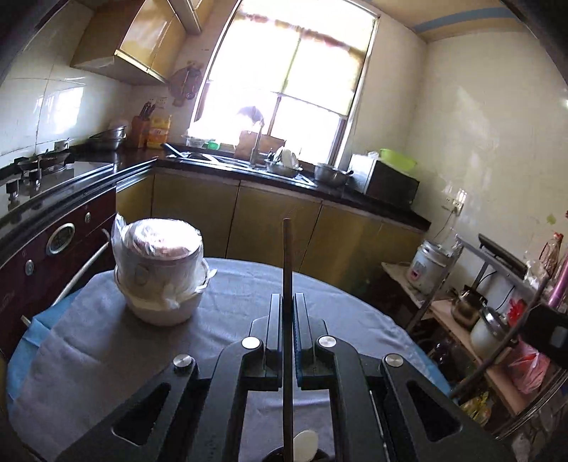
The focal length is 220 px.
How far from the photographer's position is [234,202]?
101.7 centimetres

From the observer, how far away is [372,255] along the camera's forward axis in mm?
1313

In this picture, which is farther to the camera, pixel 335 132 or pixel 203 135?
pixel 335 132

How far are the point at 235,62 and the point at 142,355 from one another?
175.1 centimetres

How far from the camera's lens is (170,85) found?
1.065m

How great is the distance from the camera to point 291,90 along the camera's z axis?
52.51 inches

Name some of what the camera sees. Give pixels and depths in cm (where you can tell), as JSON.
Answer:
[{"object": "round table", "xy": [88, 348]}, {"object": "black holder cup", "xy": [272, 456]}, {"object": "white bowl", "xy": [161, 313], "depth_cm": 29.5}, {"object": "cluttered shelf rack", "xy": [497, 320]}, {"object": "dark chopstick", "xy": [286, 255]}, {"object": "white spoon", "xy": [305, 440]}]

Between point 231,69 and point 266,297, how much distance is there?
1587 millimetres

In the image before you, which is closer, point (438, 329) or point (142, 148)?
point (438, 329)

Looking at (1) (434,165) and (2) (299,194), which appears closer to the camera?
(2) (299,194)

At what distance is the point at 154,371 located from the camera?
0.251m

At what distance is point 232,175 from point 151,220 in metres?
0.676

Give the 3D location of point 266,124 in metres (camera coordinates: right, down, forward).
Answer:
(-0.130, -0.882, 1.436)

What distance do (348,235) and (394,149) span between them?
3.407 feet

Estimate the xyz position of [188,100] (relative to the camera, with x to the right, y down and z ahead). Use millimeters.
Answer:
(-661, -997, 1171)

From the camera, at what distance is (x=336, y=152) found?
1.621 meters

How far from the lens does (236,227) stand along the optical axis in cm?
107.6

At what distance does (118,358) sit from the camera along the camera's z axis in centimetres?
23.8
